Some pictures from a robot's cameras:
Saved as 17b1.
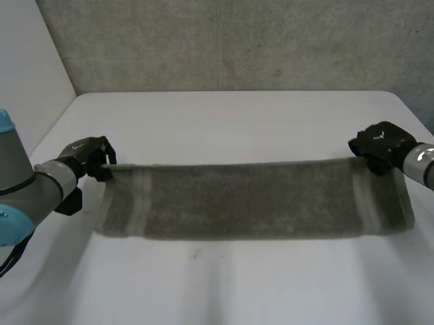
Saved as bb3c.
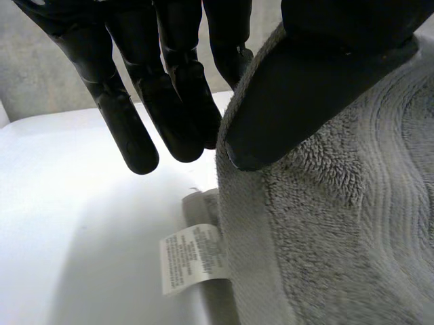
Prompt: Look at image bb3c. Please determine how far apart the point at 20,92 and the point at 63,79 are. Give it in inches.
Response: 3.5 inches

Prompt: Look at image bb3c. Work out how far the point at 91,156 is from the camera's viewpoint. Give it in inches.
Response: 14.1 inches

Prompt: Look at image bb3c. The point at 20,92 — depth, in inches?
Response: 21.6 inches

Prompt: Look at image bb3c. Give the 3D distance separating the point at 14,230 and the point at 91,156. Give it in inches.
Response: 5.8 inches

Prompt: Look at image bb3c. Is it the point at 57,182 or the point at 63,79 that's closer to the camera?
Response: the point at 57,182

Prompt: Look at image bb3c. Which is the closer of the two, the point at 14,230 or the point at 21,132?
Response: the point at 14,230

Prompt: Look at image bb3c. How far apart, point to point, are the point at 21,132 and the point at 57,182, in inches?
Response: 10.3 inches

